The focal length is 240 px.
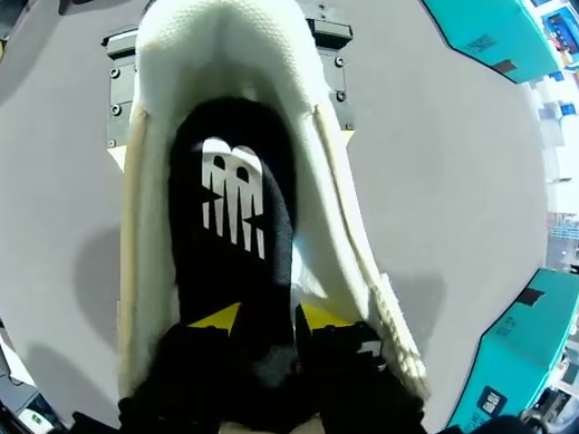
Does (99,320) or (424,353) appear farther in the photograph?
(424,353)

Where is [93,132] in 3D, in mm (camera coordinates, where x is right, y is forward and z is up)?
(-143, 122, 64)

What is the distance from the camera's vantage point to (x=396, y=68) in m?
0.175

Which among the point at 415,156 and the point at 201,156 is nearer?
the point at 201,156

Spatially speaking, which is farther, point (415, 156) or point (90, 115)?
point (415, 156)

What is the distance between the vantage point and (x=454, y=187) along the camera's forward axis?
0.192 m

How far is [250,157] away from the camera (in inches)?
4.18

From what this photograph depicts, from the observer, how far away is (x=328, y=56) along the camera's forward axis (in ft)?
0.344

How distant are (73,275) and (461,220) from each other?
1.157 ft

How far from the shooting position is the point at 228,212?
10.8 cm

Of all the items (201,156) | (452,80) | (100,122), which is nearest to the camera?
(201,156)

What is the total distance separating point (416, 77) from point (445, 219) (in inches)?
5.54

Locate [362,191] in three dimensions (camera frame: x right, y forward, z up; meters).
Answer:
(0.053, 0.168, 0.019)

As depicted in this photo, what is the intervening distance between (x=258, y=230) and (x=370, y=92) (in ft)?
0.490

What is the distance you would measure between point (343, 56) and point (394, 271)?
18.4 cm

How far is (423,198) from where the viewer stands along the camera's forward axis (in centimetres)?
18.2

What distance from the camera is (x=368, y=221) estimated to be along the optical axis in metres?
0.170

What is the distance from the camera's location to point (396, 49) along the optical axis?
0.176 metres

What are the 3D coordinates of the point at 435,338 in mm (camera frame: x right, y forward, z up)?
(162, 197, -130)

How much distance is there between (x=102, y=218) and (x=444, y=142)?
299 millimetres

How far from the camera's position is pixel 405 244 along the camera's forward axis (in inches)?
7.06

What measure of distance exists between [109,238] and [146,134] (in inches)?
4.57

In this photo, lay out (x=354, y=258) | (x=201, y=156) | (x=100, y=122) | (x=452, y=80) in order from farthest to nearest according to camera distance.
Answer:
1. (x=452, y=80)
2. (x=100, y=122)
3. (x=201, y=156)
4. (x=354, y=258)
